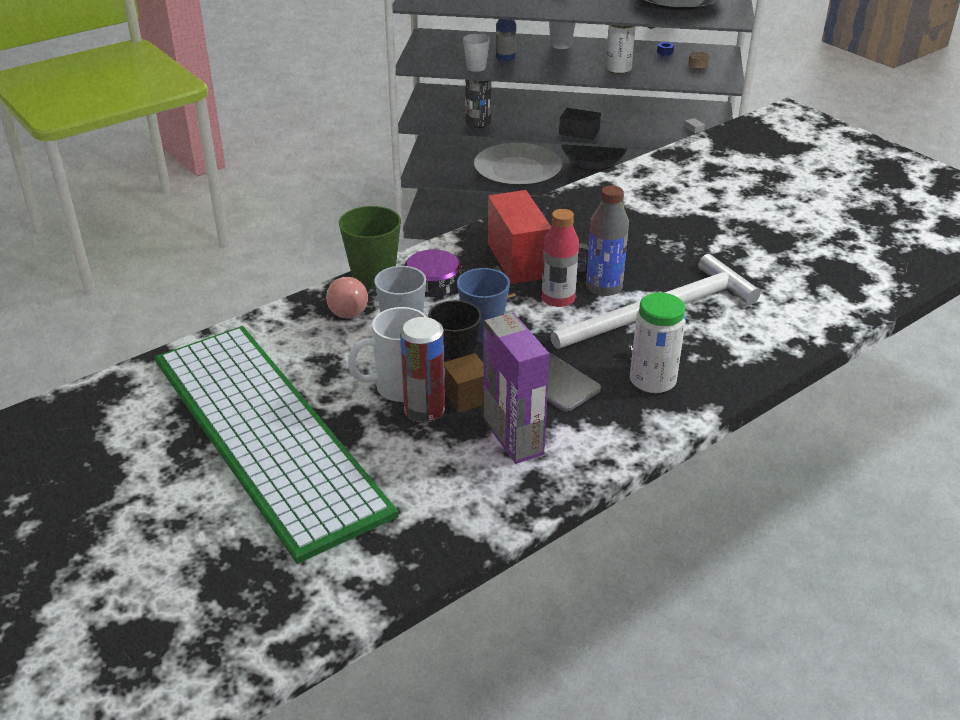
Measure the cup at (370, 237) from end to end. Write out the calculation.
True size ≈ 12.5 cm
Edges: (370, 206), (370, 288)
Apparent size = 288 − 206 = 82 px
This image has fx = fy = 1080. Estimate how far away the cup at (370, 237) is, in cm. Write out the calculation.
Distance from the camera = focal length × true size ÷ apparent size = 1080 × 12.5 ÷ 82 = 164.6 cm
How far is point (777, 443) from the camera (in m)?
2.337
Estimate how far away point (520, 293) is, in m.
1.617
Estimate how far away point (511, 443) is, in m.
1.317
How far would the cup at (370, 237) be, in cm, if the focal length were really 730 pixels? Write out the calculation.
Distance from the camera = focal length × true size ÷ apparent size = 730 × 12.5 ÷ 82 = 111.3 cm
